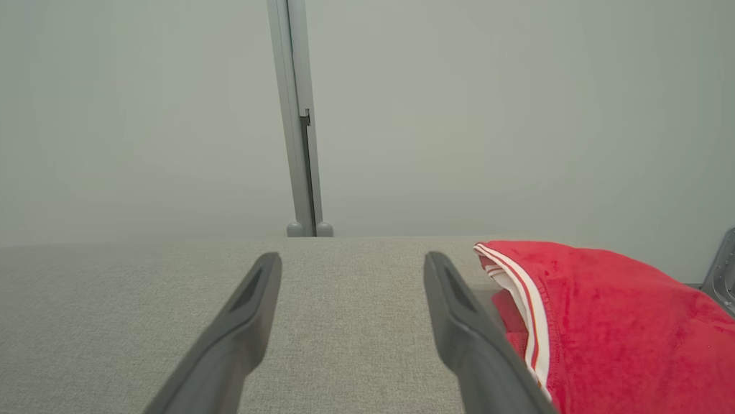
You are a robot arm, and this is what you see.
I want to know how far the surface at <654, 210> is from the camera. Roughly 82.3 cm.
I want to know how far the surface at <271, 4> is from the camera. Roughly 68.2 cm.
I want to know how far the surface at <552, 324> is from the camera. Roughly 26.5 cm.
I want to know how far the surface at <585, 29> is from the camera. Roughly 68.7 cm.
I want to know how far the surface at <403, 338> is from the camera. Roughly 31.8 cm.
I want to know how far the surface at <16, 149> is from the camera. Roughly 79.0 cm.
